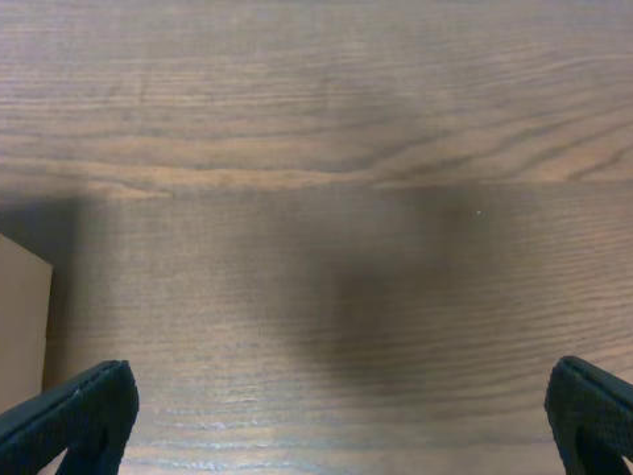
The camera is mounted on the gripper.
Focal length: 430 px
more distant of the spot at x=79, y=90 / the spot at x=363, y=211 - the spot at x=79, y=90
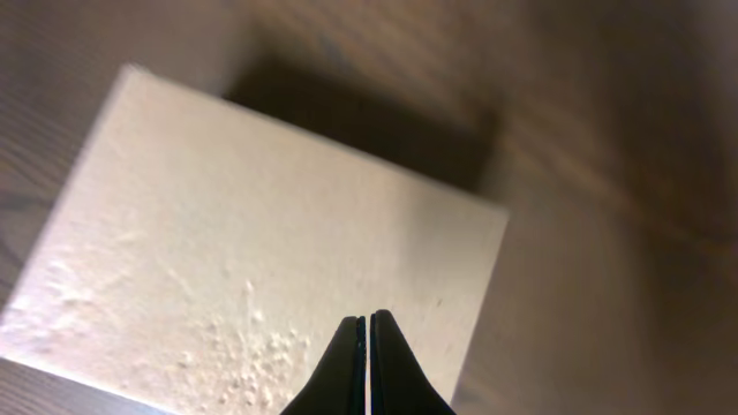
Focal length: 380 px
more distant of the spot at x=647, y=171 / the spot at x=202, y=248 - the spot at x=647, y=171
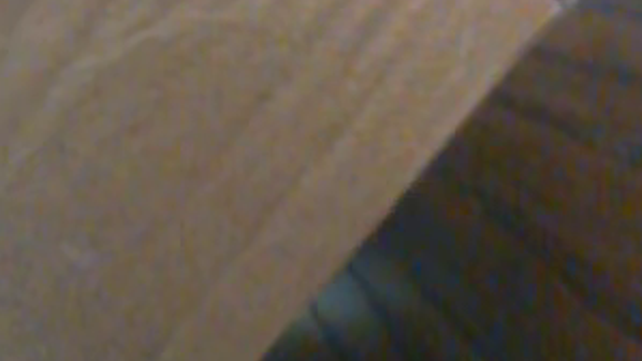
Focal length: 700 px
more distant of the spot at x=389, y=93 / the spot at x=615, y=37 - the spot at x=615, y=37
